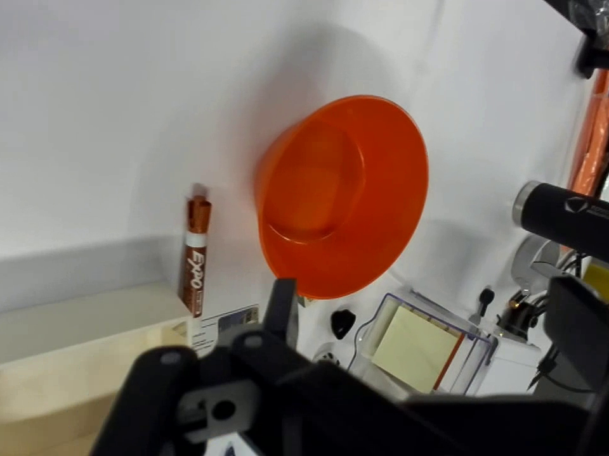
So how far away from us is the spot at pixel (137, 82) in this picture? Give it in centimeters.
Roughly 32.8 cm.
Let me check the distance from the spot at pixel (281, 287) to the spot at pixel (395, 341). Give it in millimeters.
Roughly 437 mm.
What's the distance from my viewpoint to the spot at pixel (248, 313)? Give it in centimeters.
Roughly 45.4 cm.
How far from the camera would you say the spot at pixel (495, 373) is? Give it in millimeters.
Roughly 484 mm.
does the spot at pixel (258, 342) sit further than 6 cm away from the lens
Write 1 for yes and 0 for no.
1
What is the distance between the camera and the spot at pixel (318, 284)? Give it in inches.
Roughly 16.3 in.
